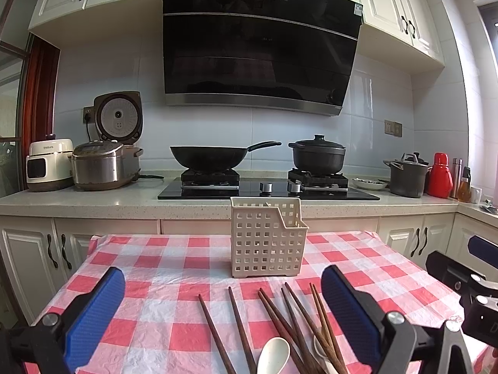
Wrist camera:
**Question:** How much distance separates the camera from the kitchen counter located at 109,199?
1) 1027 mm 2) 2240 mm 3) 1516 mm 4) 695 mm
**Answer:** 4

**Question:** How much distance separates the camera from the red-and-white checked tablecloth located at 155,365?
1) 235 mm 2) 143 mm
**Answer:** 1

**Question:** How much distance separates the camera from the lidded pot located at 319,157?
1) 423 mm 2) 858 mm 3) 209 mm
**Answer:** 2

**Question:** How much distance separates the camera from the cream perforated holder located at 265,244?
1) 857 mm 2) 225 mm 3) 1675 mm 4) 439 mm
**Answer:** 4

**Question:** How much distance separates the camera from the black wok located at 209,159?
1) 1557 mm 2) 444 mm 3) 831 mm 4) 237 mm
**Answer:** 3

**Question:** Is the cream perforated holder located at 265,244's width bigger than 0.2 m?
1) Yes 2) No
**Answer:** 2

